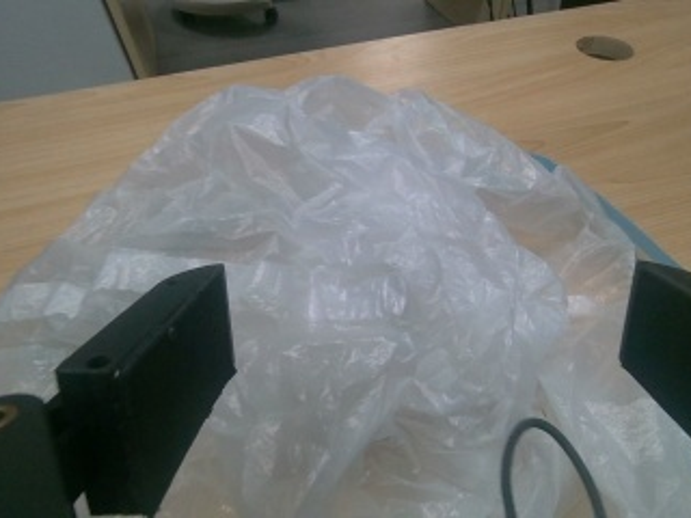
What's the z-distance of the surface at (620, 180) from the camera?
A: 0.186 m B: 0.078 m C: 0.121 m D: 0.287 m

D

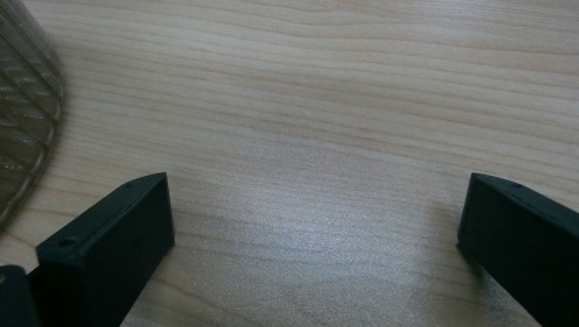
What's the z-distance of the surface at (359, 158) from the camera?
A: 0.182 m B: 0.120 m C: 0.276 m D: 0.079 m

B

